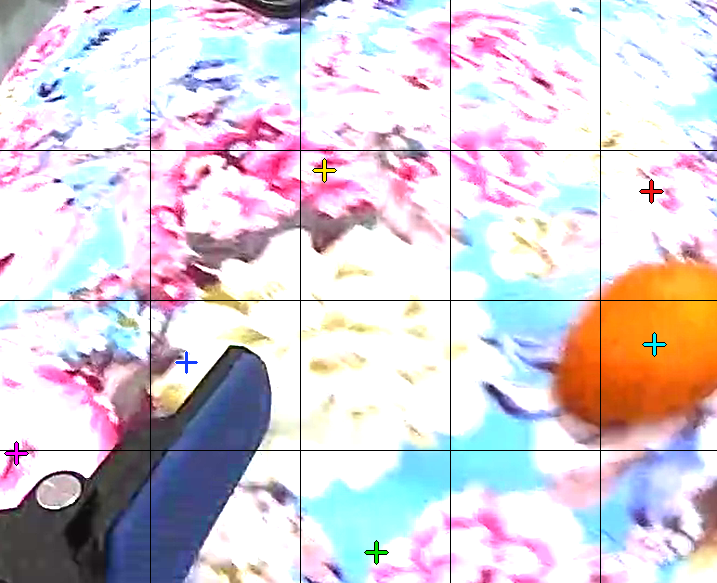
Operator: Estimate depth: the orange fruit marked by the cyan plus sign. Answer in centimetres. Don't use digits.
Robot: eleven centimetres
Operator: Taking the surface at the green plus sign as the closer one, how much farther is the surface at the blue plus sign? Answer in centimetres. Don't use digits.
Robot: two centimetres
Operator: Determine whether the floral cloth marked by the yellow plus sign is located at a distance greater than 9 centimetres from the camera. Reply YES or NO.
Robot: YES
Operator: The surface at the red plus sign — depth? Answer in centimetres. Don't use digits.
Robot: fifteen centimetres
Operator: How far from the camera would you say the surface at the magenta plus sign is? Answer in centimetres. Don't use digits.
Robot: thirteen centimetres
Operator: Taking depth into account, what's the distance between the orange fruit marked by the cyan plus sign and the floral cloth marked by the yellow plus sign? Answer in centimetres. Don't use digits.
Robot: nine centimetres
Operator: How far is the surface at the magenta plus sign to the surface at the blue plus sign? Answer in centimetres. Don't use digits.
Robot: five centimetres
